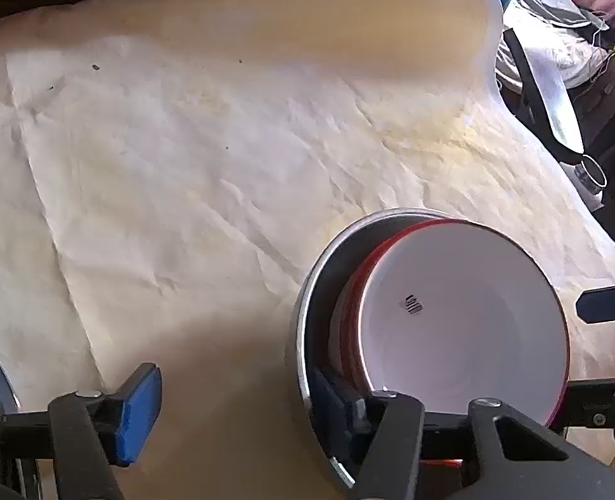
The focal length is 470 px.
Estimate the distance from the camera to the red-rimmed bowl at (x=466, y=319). From the lens, the red-rimmed bowl at (x=466, y=319) is about 17.7 cm away.
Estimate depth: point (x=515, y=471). The depth at point (x=515, y=471) is 6.9 cm.
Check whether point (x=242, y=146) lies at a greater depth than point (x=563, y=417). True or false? True
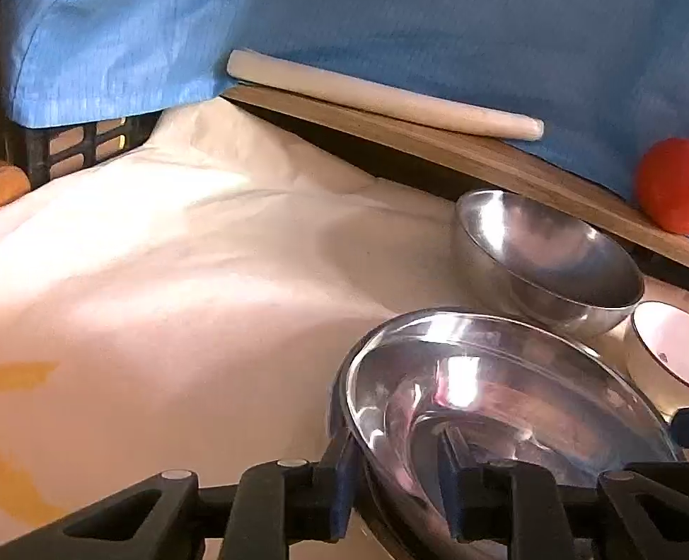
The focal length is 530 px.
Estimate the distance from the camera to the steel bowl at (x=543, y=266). From the lens, the steel bowl at (x=543, y=266) is about 32.5 cm away.
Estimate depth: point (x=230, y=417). The depth at point (x=230, y=417) is 20.5 cm.
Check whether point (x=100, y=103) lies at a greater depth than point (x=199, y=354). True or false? True
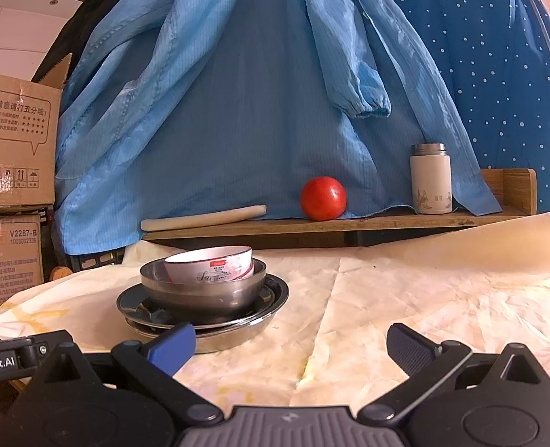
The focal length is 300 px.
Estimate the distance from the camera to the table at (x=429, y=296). From the lens, the table at (x=429, y=296) is about 28.5 cm away.
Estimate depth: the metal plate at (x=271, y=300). The depth at the metal plate at (x=271, y=300) is 27.3 cm.
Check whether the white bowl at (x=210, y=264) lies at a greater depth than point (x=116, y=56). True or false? False
